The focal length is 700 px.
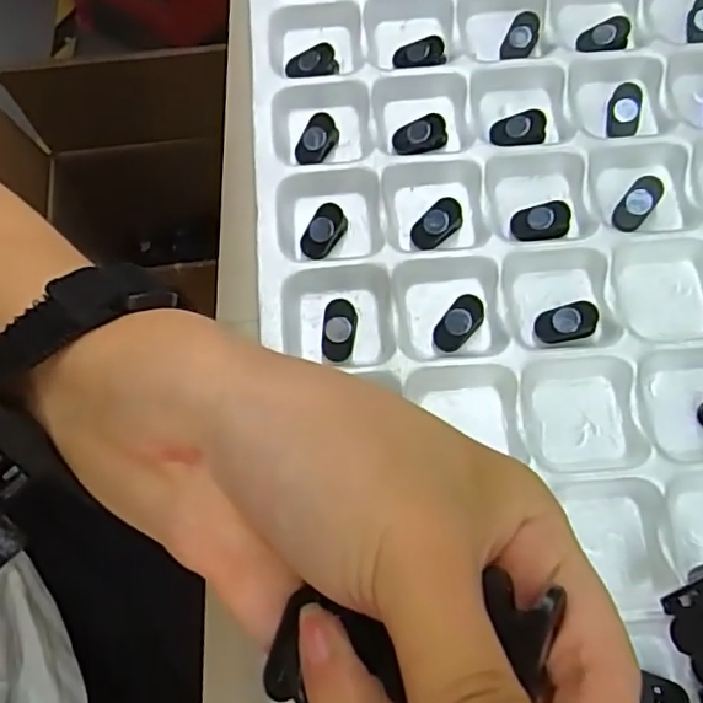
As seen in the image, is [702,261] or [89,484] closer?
[89,484]

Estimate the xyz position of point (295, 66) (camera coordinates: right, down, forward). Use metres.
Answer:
(-0.025, -0.125, 0.309)

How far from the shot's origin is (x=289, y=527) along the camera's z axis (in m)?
0.126

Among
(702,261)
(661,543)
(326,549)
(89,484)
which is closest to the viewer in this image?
(326,549)

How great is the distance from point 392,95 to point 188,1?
985 mm

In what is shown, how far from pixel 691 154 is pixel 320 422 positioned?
0.229m

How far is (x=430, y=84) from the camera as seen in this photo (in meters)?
0.304

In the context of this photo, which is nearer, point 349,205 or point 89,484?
point 89,484

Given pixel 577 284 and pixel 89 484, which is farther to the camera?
pixel 577 284

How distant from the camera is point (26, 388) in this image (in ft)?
0.557

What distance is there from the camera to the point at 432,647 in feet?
0.374

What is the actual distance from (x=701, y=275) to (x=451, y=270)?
0.322ft

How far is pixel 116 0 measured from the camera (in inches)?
49.44

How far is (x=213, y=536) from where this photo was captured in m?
0.142

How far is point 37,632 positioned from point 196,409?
23.1cm

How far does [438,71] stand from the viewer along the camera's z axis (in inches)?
11.92

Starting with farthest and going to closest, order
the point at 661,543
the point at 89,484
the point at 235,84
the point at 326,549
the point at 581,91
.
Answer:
the point at 235,84 > the point at 581,91 > the point at 661,543 > the point at 89,484 > the point at 326,549

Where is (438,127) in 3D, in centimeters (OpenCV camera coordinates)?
(3.7, -9.5, 29.6)

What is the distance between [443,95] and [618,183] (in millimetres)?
84

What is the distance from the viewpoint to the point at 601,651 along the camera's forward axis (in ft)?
0.409

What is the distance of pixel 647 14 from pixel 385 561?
0.307 meters

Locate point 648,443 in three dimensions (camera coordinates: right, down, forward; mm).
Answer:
(104, 32, 247)

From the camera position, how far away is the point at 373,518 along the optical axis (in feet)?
0.399
